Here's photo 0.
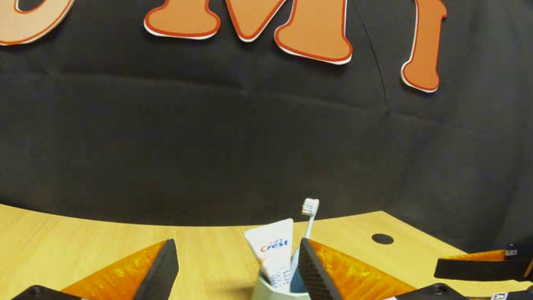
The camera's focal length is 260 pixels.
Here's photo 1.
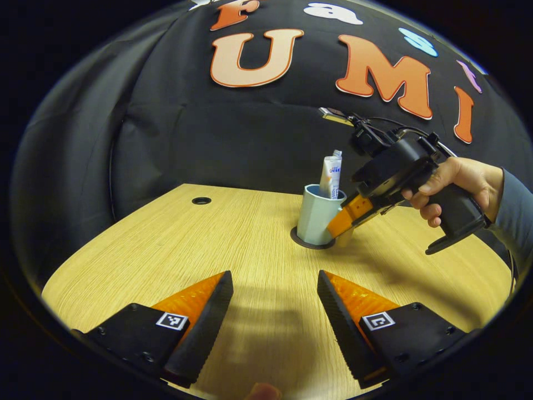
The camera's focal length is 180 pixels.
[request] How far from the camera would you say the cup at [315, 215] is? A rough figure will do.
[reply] 30 cm
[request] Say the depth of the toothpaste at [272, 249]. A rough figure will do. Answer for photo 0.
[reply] 24 cm
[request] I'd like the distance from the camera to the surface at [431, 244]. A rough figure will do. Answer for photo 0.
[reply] 50 cm
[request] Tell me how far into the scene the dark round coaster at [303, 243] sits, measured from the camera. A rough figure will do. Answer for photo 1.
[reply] 33 cm
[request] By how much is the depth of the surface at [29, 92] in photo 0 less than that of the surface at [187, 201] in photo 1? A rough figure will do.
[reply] 19 cm
